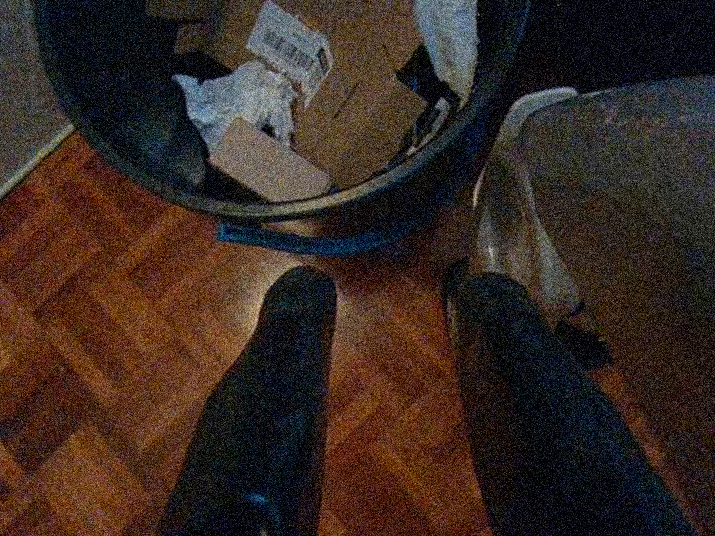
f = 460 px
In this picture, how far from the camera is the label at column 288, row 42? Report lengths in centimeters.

36.6 centimeters

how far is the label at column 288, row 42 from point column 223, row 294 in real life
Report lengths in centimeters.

27.6 centimeters

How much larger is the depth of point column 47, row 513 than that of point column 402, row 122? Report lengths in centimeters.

21.2 centimeters

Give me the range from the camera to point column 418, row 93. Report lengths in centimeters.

28.9 centimeters

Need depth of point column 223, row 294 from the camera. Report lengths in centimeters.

51.3 centimeters

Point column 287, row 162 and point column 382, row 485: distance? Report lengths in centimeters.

35.2 centimeters

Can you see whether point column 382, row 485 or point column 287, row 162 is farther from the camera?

point column 382, row 485

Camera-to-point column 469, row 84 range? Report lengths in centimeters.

27.7 centimeters

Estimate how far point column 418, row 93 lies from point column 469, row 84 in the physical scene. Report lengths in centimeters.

3.3 centimeters

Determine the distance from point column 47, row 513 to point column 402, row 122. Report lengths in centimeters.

57.4 centimeters

